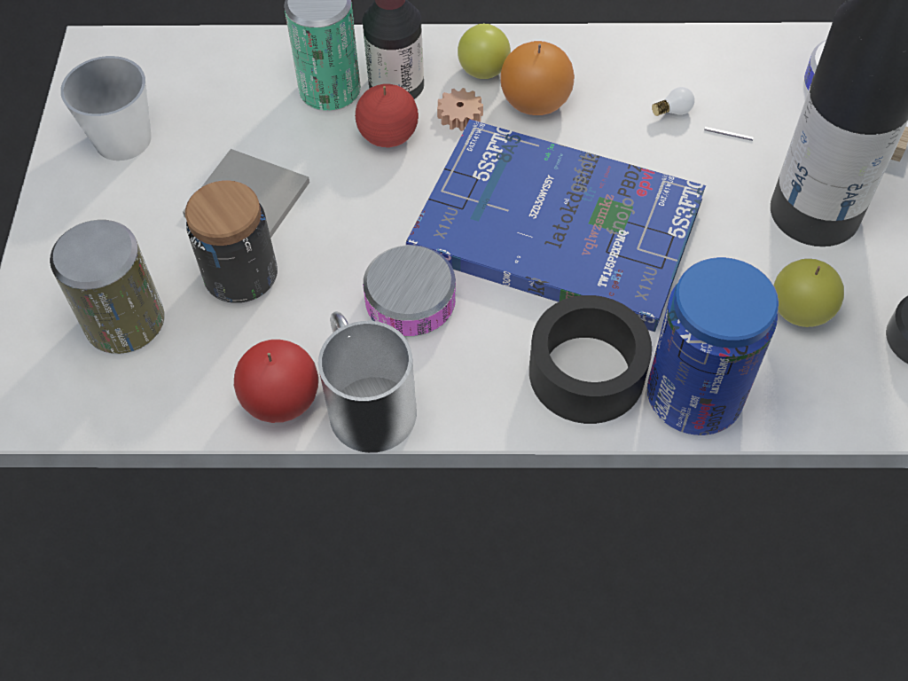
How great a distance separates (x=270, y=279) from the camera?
1055 millimetres

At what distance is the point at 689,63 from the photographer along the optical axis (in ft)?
4.021

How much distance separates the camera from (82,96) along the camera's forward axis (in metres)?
1.141

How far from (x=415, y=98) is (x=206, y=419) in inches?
16.78

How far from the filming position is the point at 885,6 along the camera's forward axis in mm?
877

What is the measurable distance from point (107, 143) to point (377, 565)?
80.3cm

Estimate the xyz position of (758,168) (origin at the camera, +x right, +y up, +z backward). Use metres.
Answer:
(0.308, 0.175, -1.143)

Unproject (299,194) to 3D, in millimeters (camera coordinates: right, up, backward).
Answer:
(-154, 145, -1126)

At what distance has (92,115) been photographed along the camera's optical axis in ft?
3.567

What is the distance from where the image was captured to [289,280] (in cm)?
107.3

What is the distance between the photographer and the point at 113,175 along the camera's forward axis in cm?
114.8

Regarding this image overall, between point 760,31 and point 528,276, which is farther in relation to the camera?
point 760,31

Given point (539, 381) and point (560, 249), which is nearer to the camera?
point (539, 381)

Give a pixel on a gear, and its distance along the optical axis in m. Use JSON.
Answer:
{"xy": [459, 108], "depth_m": 1.173}

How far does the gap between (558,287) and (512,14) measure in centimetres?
143.6

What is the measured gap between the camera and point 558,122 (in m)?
1.180

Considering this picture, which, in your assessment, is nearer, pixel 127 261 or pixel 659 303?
pixel 127 261

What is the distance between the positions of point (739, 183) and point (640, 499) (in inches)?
28.57
